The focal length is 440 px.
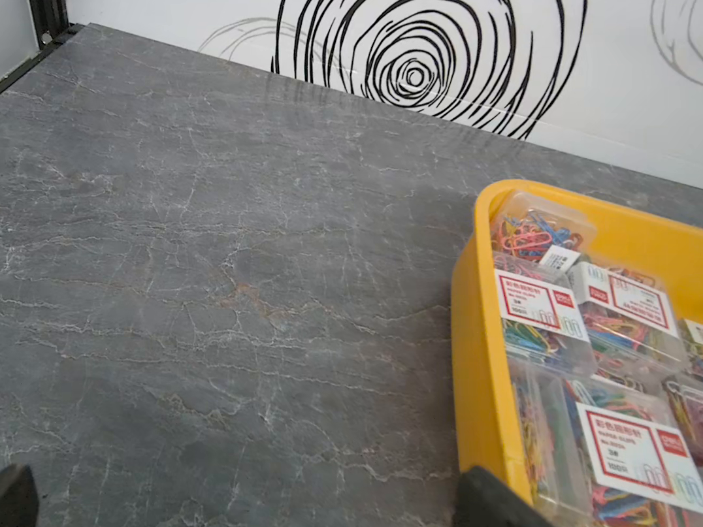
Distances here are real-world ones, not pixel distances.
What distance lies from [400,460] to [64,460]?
0.172 m

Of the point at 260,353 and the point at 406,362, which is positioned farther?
the point at 406,362

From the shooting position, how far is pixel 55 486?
0.185 meters

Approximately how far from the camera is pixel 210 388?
239 millimetres

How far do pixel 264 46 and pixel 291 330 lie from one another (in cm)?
35.7

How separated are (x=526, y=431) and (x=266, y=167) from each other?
0.830 ft

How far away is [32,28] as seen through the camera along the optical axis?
16.91 inches

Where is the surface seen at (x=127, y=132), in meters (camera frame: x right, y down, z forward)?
(-0.195, -0.107, 0.343)

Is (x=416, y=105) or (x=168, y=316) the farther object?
(x=416, y=105)

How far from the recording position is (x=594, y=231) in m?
0.318

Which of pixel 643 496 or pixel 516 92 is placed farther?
pixel 516 92

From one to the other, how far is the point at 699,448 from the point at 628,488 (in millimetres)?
69

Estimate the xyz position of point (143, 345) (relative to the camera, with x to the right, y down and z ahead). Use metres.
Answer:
(-0.122, 0.045, 0.239)

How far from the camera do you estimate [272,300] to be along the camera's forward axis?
0.289 meters

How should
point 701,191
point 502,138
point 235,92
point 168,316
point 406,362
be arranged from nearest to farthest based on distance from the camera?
point 168,316 < point 406,362 < point 235,92 < point 502,138 < point 701,191

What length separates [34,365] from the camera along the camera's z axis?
0.688 feet

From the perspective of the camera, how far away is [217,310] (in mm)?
270

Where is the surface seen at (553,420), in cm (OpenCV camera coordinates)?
(8.9, 6.7, 23.8)

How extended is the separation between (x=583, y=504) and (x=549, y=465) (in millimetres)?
16

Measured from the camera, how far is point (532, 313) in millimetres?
275

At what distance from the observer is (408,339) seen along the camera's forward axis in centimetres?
30.7

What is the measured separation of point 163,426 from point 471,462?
0.495 ft

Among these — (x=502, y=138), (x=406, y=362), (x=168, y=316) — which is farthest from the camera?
(x=502, y=138)
